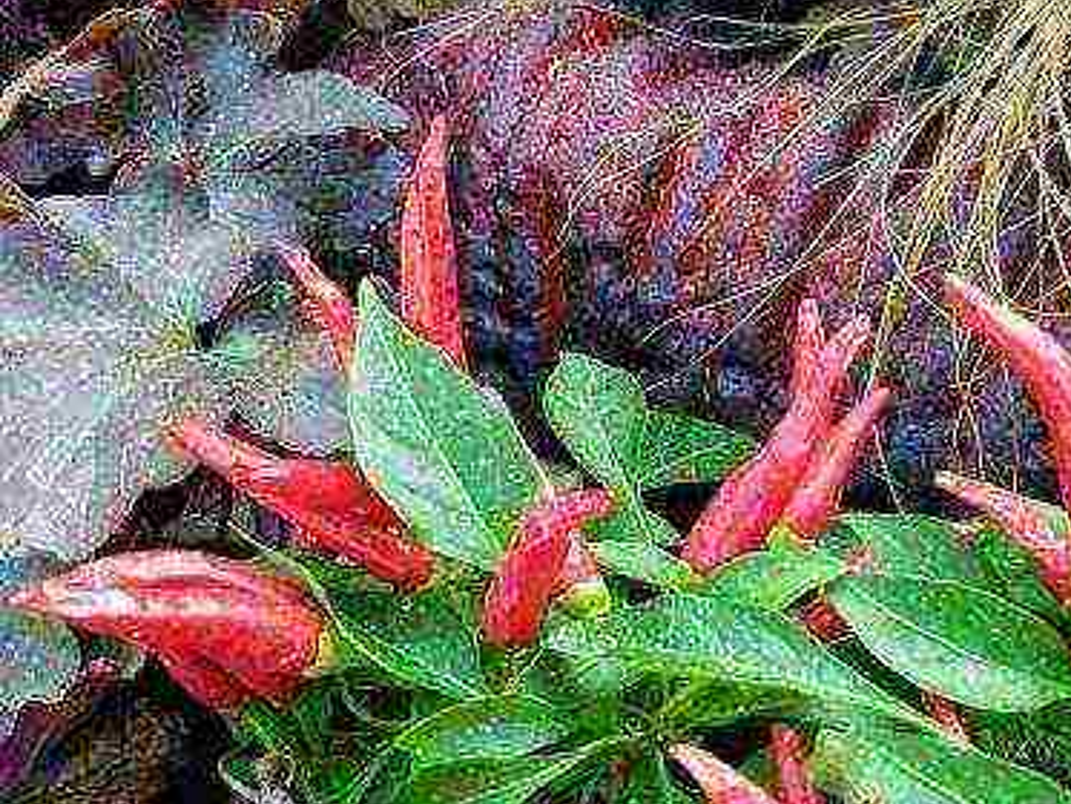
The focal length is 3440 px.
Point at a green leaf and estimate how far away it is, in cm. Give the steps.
Pixel: (725, 650)
Edge pixels: (555, 627), (923, 719)
Size in pixels = √((923 - 555)² + (719 - 627)²) = 379 px
Physical size ≈ 4.8 cm
Depth = focal length · physical size / size in pixels = 3440 · 4.8 / 379 = 43.6 cm
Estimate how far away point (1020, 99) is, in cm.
56.6
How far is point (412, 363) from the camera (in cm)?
46.5
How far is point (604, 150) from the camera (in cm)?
58.3
